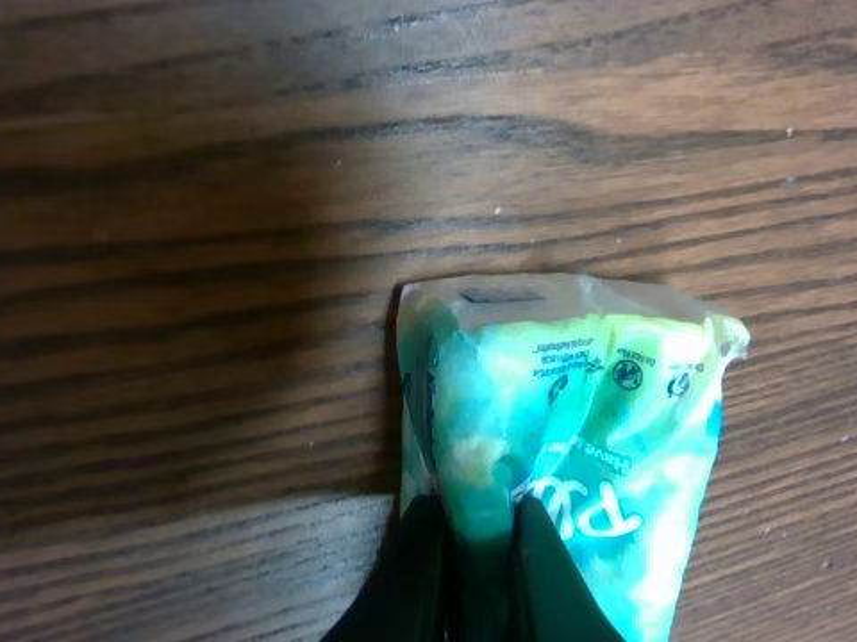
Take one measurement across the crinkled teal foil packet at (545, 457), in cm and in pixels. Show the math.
True span ≈ 5.1 cm
Endpoints: (404, 456), (713, 459)
Span in the image = √((713 − 404)² + (459 − 456)²) = 309 px
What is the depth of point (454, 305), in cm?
8.5
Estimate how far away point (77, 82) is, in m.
0.072
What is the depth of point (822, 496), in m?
0.140
